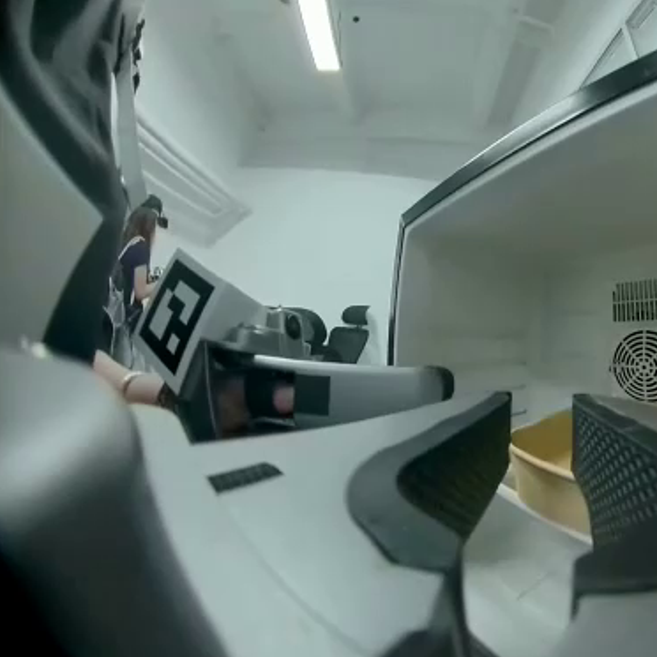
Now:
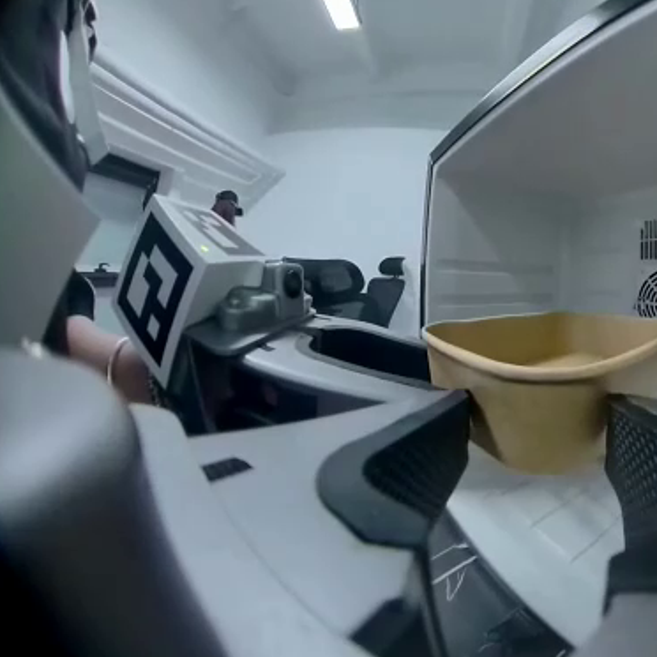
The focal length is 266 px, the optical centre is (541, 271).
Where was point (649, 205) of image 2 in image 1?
[621, 270]
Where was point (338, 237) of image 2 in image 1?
[301, 282]
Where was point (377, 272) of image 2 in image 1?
[339, 321]
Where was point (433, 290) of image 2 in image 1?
[403, 347]
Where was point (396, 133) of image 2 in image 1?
[367, 178]
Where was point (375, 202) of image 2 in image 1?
[340, 246]
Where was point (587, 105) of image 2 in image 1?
[570, 181]
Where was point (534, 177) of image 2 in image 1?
[510, 242]
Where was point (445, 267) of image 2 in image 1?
[418, 327]
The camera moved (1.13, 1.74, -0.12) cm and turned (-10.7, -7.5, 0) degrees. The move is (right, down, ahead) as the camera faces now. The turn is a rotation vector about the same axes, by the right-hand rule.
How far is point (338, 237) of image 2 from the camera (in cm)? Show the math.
In image 1: (301, 282)
Lens distortion: too large to triangulate
Estimated depth ≈ 217.5 cm
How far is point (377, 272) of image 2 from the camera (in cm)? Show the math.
In image 1: (339, 321)
Lens distortion: too large to triangulate
Estimated depth ≈ 224.6 cm
